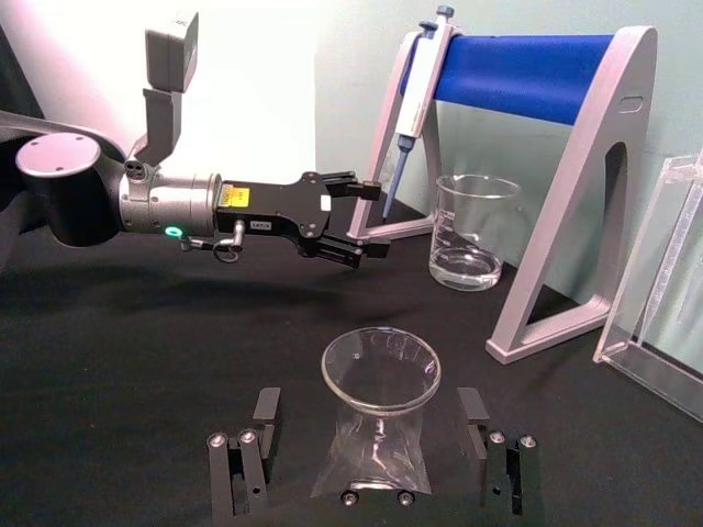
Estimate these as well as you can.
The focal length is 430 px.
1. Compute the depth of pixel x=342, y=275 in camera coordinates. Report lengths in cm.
52.6 cm.
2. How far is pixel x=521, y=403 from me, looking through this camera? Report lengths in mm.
345 mm.
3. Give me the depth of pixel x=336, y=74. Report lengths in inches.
35.9 in.
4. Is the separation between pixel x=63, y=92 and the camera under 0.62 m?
No.
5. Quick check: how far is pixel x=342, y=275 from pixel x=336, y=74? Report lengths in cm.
56.6 cm.
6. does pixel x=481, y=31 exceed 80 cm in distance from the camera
No.
